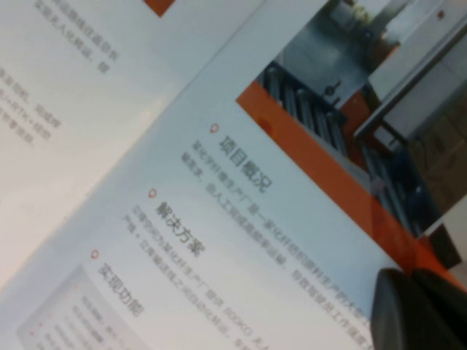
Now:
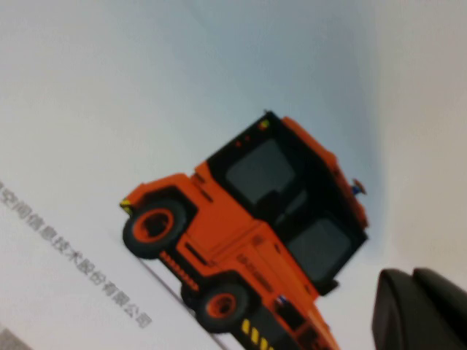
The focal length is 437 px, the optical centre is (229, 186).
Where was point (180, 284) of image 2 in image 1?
out of view
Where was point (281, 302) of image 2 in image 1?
out of view
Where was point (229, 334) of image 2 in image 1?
out of view
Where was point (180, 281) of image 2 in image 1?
out of view
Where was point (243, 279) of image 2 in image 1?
out of view
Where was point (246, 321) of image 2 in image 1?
out of view
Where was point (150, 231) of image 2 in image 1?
out of view
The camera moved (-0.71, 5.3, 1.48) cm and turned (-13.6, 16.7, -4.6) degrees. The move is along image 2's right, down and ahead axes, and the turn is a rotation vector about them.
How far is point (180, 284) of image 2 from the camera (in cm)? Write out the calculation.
Match in image 1: out of view, so can't triangulate
Depth ~ 14.1 cm
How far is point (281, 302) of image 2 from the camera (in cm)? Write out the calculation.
Match in image 1: out of view, so can't triangulate
Depth ~ 14.2 cm
